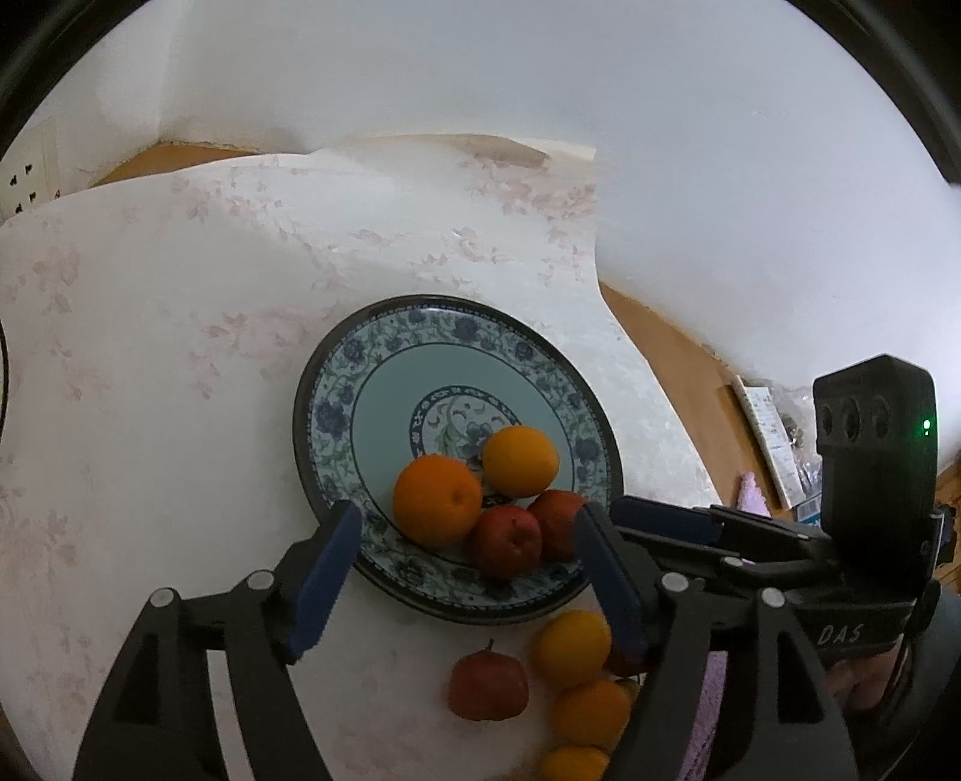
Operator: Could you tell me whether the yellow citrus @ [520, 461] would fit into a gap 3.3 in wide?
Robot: yes
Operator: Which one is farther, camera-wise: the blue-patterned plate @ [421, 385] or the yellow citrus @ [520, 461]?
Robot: the blue-patterned plate
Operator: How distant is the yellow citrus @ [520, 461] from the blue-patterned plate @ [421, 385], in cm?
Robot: around 6.7 cm
